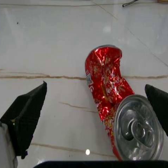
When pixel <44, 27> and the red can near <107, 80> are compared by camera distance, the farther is pixel <44, 27>.
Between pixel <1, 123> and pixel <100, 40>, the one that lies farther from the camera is pixel <100, 40>.
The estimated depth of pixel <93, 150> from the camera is 13.5 centimeters.
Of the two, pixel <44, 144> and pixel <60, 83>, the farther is pixel <60, 83>.
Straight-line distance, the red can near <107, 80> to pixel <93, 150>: 6.8 centimeters.
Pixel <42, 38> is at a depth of 29.4 centimeters.
